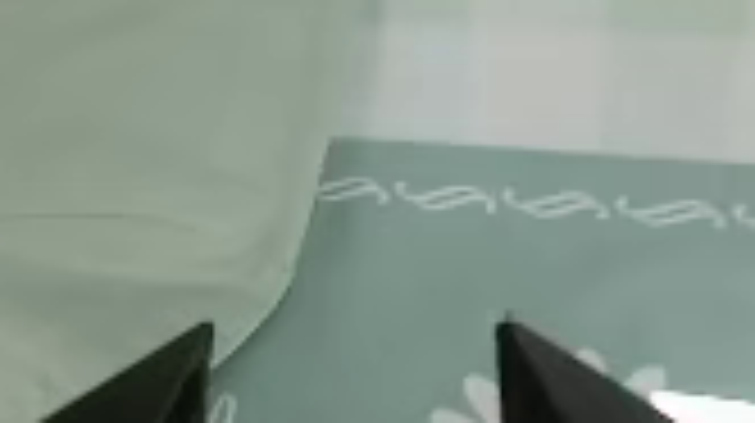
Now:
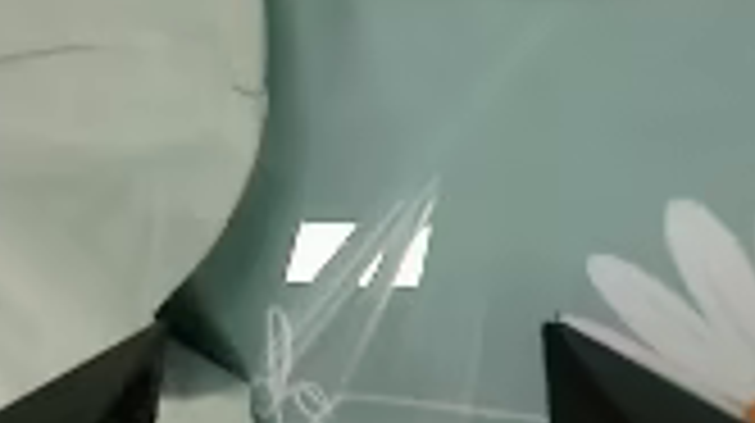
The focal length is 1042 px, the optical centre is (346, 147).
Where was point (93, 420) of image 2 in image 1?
on the gripper
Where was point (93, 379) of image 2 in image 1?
on the gripper
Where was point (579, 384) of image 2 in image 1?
on the gripper
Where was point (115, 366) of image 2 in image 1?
on the gripper
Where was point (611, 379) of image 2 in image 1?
on the gripper
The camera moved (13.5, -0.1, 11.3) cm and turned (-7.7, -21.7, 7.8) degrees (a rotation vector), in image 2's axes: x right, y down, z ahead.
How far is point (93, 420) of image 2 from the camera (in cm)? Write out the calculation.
Match in image 1: it moves with the camera, so can't triangulate
Depth ≈ 15.0 cm
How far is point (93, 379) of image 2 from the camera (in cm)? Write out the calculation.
Match in image 1: it moves with the camera, so can't triangulate
Depth ≈ 16.3 cm
